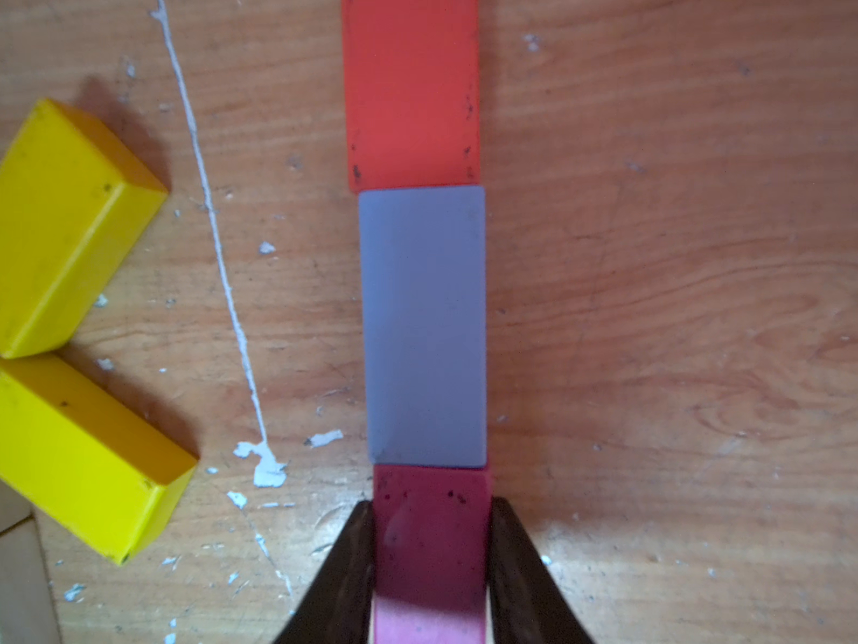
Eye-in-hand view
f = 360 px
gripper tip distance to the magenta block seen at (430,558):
1.3 centimetres
